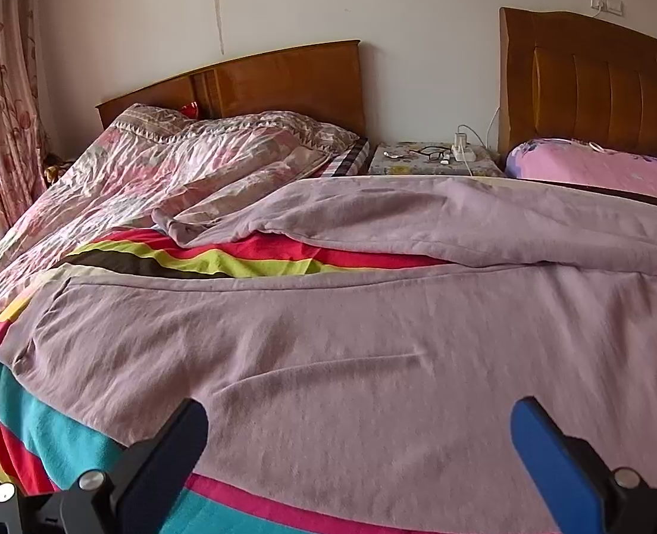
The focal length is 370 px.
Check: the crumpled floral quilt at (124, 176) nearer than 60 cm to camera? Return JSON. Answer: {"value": false}
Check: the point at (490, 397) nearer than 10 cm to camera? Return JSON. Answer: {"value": false}
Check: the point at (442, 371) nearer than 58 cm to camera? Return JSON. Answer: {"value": true}
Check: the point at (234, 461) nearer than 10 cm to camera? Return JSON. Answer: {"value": false}
